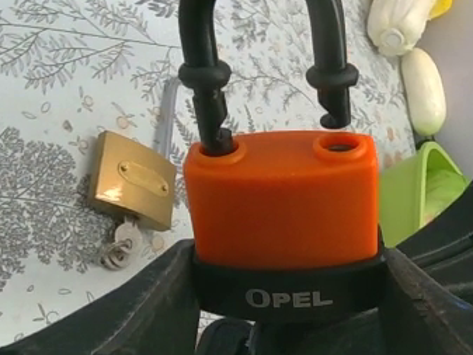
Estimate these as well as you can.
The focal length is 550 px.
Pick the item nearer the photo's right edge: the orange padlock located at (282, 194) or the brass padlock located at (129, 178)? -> the orange padlock
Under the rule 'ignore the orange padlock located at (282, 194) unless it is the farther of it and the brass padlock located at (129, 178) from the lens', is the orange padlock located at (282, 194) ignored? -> yes
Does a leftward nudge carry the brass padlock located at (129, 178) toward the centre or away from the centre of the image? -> away from the centre
